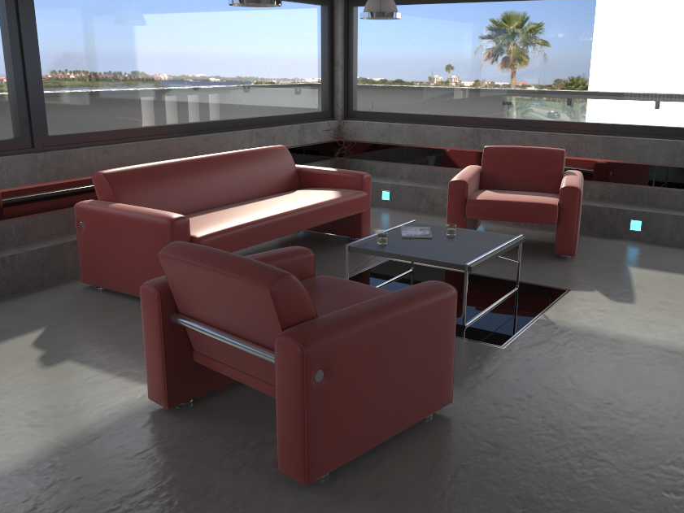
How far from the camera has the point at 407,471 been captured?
3075 millimetres

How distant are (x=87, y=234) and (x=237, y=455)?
9.17 feet

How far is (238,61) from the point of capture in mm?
7753

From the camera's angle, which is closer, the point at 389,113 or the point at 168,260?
the point at 168,260

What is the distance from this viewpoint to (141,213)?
16.6 ft

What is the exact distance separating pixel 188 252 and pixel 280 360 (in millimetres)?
722

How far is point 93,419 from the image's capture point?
3.54 m

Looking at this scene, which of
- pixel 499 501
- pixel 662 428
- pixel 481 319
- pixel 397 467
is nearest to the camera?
pixel 499 501

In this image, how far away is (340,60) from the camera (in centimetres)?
905

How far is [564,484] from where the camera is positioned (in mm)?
2972

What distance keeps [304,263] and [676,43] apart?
5089mm

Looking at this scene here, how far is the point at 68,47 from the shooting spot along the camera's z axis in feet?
19.9

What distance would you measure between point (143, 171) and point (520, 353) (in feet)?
10.6

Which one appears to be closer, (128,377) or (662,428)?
(662,428)

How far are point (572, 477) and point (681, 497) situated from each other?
0.43 m

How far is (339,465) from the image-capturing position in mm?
3021

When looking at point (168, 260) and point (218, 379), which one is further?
point (218, 379)

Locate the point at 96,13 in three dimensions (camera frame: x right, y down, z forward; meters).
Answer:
(-2.08, -2.07, 6.22)

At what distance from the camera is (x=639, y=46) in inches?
285

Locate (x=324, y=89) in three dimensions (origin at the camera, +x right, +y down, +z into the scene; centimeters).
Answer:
(-22, -211, 911)

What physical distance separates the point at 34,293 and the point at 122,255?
821 mm

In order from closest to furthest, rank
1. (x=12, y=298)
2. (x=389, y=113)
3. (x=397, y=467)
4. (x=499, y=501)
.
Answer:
(x=499, y=501)
(x=397, y=467)
(x=12, y=298)
(x=389, y=113)

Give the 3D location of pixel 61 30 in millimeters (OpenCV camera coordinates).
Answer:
(-2283, -1841, 5971)
